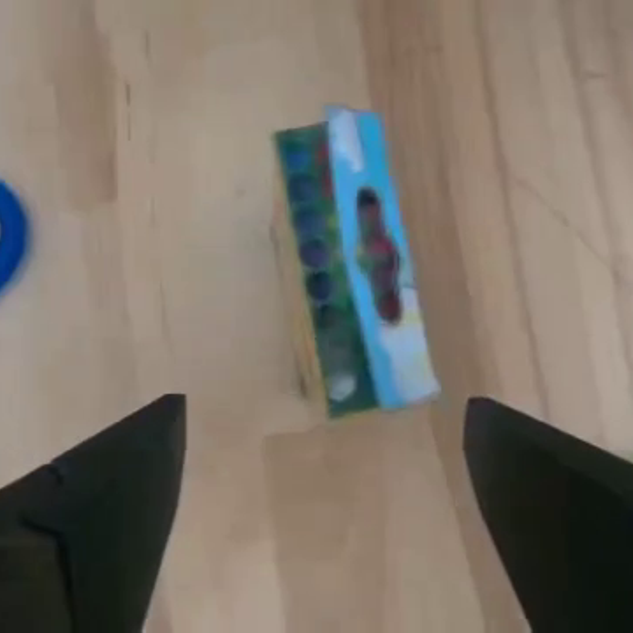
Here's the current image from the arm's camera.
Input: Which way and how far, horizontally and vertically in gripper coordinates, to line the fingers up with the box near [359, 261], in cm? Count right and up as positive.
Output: (0.7, 2.3)
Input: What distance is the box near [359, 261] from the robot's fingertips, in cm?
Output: 3.8
